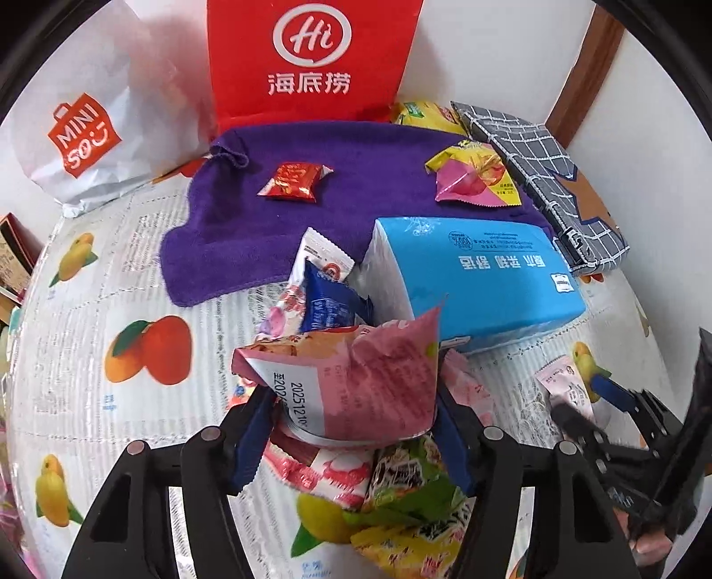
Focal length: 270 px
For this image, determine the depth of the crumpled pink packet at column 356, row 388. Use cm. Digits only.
9.1
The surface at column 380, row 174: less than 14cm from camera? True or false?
false
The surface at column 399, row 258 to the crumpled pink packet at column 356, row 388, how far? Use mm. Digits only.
78
